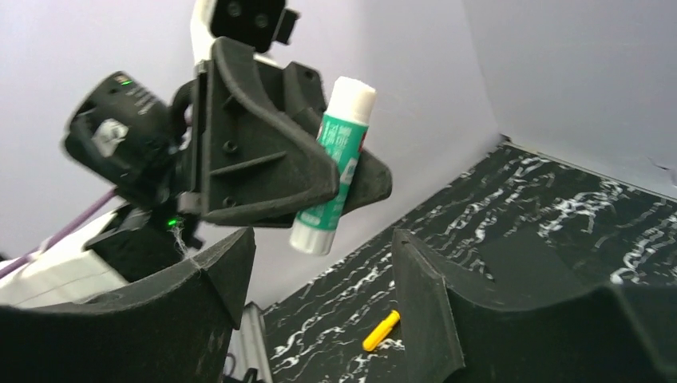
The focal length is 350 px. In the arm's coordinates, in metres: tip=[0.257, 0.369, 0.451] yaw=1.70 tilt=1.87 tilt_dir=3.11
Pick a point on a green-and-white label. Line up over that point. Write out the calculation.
Green-and-white label: pixel (342, 135)
Spot straight below the gripper: (320, 235)
Gap right in the image ≈ 0.026 m
Gap up in the image ≈ 0.014 m
Image right, in the arm's axes = (cos(yaw), sin(yaw)) = (cos(1.70), sin(1.70)) = (-0.129, 0.992)
Image up, in the arm's axes = (-sin(yaw), cos(yaw)) = (-0.992, -0.129)
Move = gap right * image right + gap up * image up = 0.026 * (-0.129, 0.992) + 0.014 * (-0.992, -0.129) = (-0.017, 0.024) m
New position = tip + move = (0.257, 0.369) + (-0.017, 0.024) = (0.240, 0.393) m
Length of the move = sqrt((-0.017)^2 + 0.024^2) = 0.029 m
Lined up before the move (within 0.02 m)? 0.029 >= 0.02, so no
